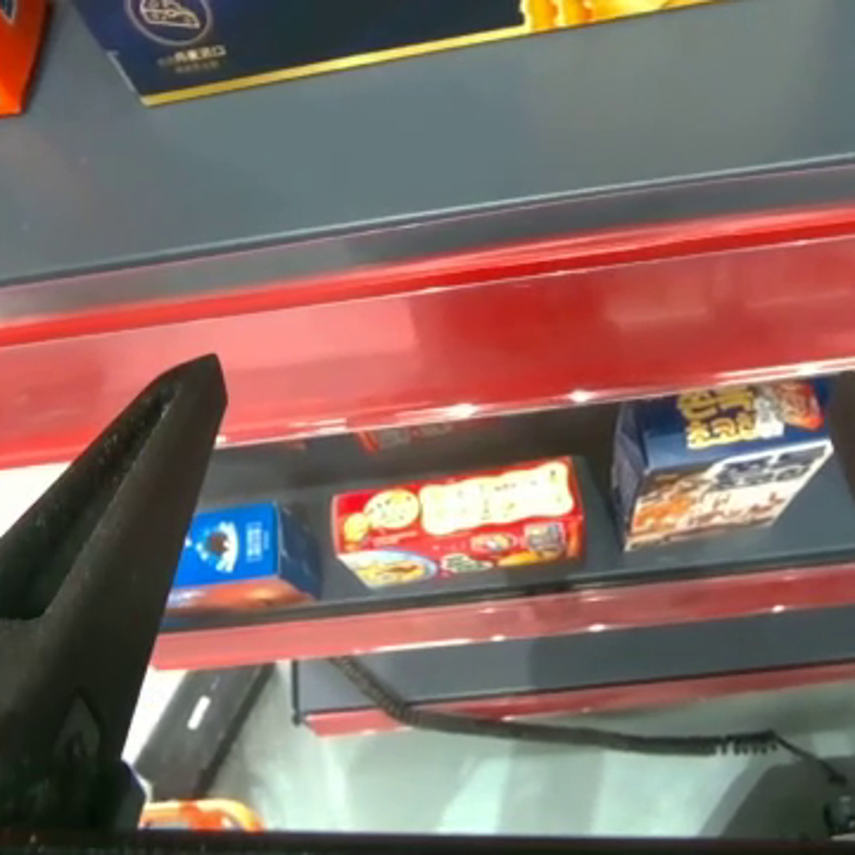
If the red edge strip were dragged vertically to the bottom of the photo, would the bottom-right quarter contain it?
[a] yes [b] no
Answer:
a
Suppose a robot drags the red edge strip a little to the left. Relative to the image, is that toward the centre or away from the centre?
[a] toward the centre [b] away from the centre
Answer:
a
